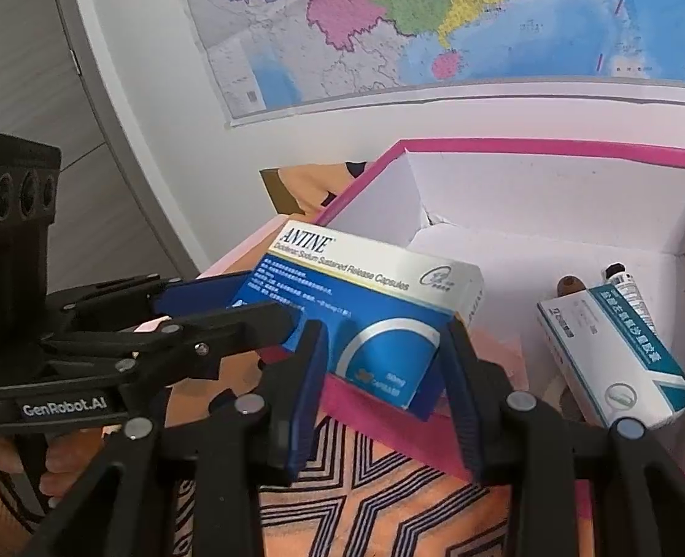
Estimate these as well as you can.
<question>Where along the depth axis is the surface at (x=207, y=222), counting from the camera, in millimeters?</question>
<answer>1196 mm</answer>
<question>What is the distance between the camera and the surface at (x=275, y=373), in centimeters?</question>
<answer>9.4 cm</answer>
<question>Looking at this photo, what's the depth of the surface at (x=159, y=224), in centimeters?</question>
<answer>134.3 cm</answer>
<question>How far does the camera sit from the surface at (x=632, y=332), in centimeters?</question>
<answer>17.8 cm</answer>
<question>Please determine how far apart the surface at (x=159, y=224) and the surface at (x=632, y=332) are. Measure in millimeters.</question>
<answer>1485 mm</answer>
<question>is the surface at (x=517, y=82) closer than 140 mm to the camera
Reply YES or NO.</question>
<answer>NO</answer>
